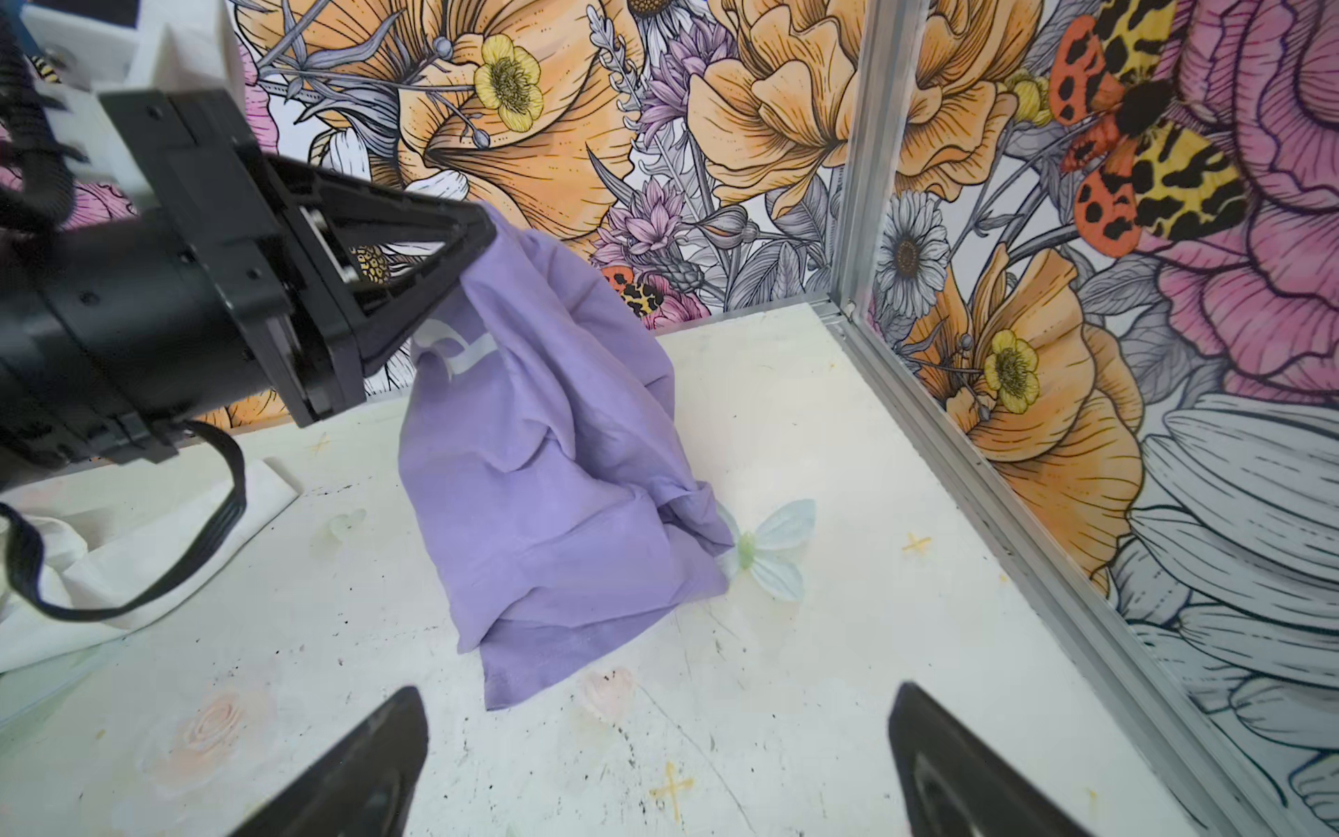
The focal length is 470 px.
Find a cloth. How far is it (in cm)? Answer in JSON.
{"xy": [569, 521], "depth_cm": 24.2}
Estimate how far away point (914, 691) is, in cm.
9.0
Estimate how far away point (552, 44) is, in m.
0.404
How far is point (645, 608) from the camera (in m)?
0.303
